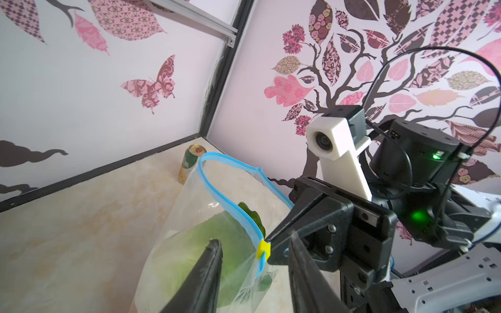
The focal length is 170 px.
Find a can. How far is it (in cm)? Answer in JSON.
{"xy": [195, 150], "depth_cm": 51.9}
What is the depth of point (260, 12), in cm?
63.0
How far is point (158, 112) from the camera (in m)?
0.598
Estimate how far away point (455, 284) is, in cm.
31.9
